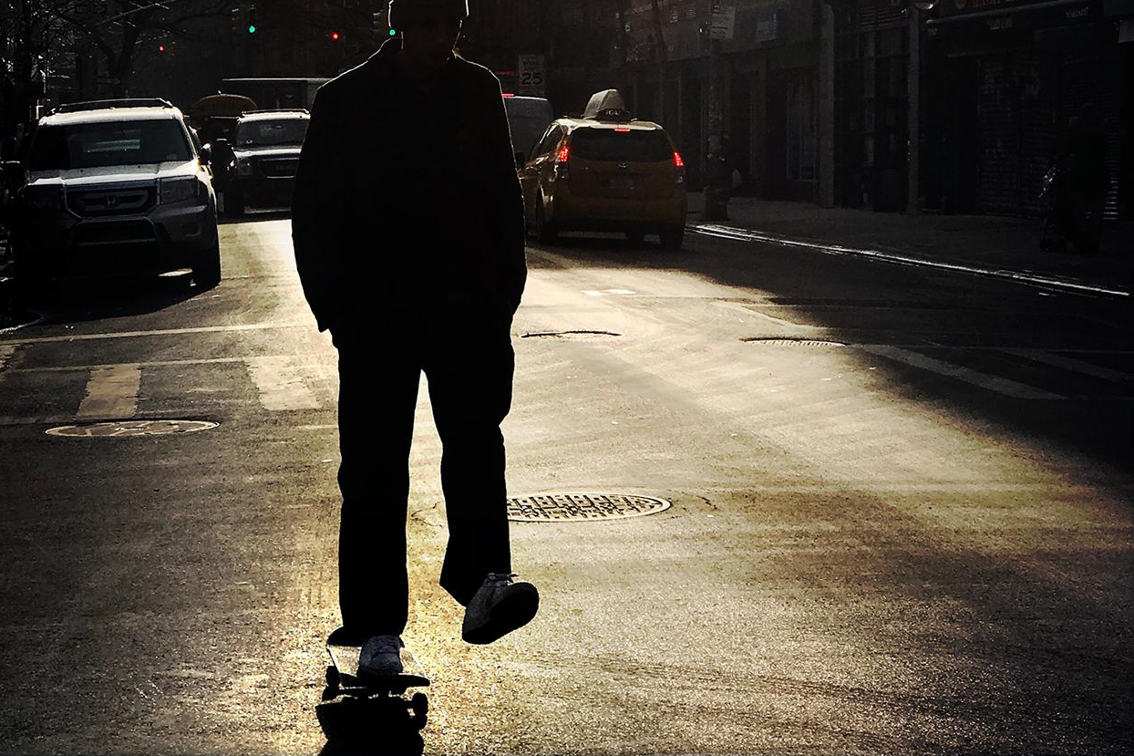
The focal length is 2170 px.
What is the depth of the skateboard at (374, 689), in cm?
557.0
